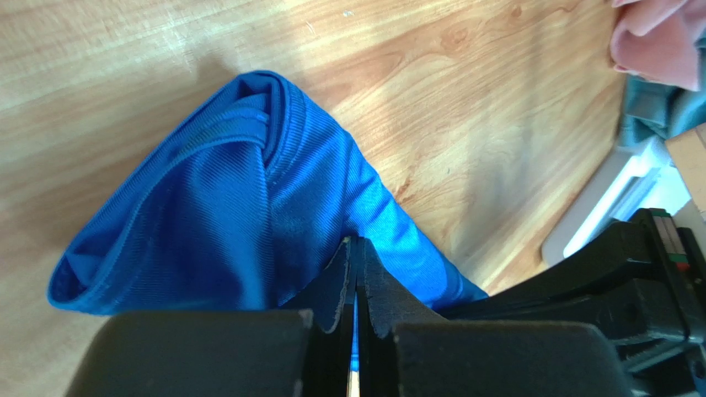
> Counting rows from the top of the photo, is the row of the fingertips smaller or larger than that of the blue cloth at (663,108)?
larger
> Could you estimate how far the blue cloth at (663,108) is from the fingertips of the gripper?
33.3 centimetres
